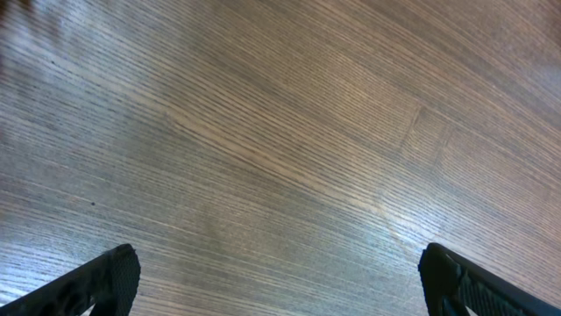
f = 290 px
<question>Estimate depth: the spot at (x=232, y=111). (Unit: inches) A rough figure will do.</question>
<answer>7</answer>
<question>Estimate depth: the spot at (x=161, y=235). (Unit: inches) A rough figure will do.</question>
<answer>7</answer>
<question>Estimate depth: the spot at (x=83, y=166). (Unit: inches) A rough figure will do.</question>
<answer>7</answer>
<question>Estimate depth: the spot at (x=363, y=252). (Unit: inches) A rough figure will do.</question>
<answer>9</answer>
<question>Estimate depth: the spot at (x=420, y=149). (Unit: inches) A rough figure will do.</question>
<answer>9</answer>
<question>Estimate depth: the spot at (x=420, y=66). (Unit: inches) A rough figure will do.</question>
<answer>9</answer>
